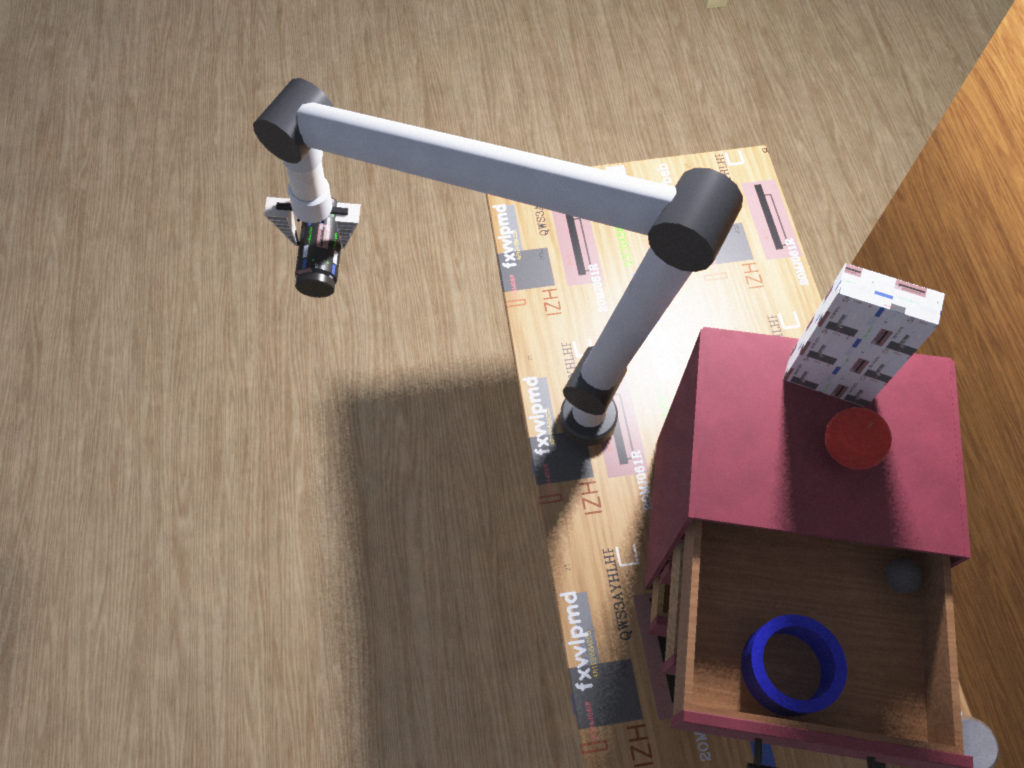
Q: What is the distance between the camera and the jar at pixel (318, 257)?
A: around 1.30 meters
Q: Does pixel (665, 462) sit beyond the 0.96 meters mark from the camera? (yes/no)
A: yes
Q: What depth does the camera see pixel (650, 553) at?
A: around 1.25 meters
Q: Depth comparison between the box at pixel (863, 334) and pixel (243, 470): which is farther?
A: pixel (243, 470)
